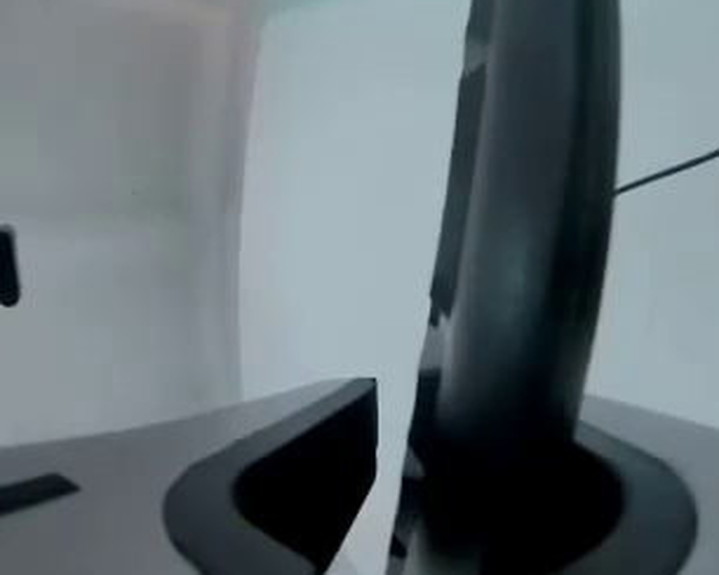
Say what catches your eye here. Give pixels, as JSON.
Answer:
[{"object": "keyboard", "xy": [527, 132]}]

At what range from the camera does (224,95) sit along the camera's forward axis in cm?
180.0

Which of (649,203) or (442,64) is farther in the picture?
(442,64)

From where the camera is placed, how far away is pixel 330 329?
1.239 m

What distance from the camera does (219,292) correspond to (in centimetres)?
214.0

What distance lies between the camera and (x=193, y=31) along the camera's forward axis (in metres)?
1.786

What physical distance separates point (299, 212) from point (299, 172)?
0.458ft

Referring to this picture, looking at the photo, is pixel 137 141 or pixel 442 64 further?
pixel 137 141

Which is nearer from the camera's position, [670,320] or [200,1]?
[670,320]

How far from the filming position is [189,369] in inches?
98.91

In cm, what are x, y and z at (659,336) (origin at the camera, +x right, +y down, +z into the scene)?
(56.8, 12.4, 55.3)

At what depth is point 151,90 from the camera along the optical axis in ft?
5.915

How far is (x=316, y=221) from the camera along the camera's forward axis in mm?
1181

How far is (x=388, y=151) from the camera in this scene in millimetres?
906

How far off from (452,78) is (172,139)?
1.909m

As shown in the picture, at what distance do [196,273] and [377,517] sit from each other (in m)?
1.806

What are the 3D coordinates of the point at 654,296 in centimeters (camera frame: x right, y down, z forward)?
(55.2, 4.3, 54.4)

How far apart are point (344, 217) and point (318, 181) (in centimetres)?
16.6
